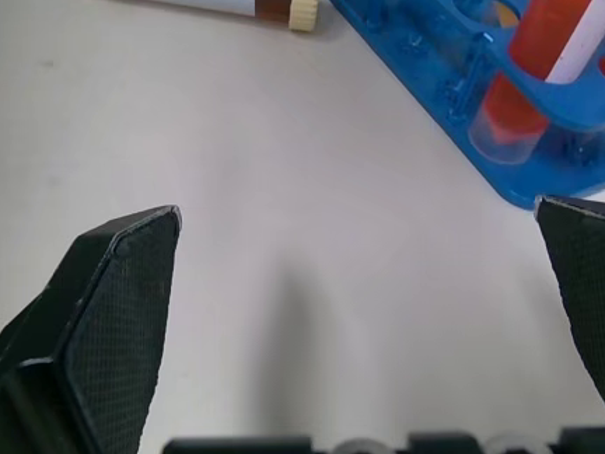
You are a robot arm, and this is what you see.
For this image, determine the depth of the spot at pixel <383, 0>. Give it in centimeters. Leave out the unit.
25.3

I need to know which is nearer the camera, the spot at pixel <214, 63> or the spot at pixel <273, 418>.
spot at pixel <273, 418>

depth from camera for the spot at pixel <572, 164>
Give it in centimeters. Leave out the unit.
22.5

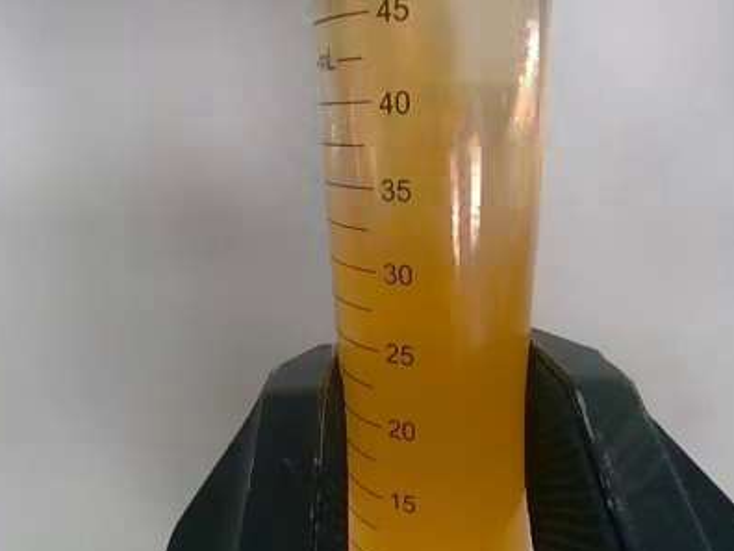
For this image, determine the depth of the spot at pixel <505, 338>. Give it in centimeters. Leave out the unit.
8.5

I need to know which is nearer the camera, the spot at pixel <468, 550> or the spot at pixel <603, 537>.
spot at pixel <603, 537>

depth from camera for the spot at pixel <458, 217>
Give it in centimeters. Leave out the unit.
8.0

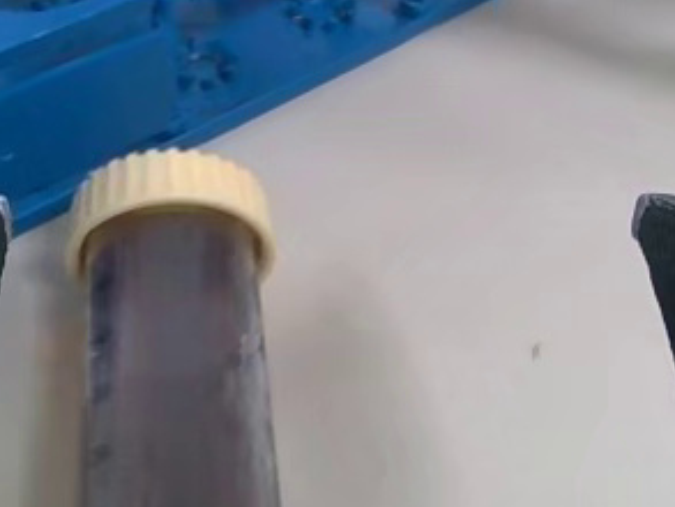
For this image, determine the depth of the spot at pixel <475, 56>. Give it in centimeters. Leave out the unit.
21.6

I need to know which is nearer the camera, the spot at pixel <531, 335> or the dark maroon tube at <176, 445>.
dark maroon tube at <176, 445>

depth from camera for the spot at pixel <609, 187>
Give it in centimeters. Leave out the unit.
19.3

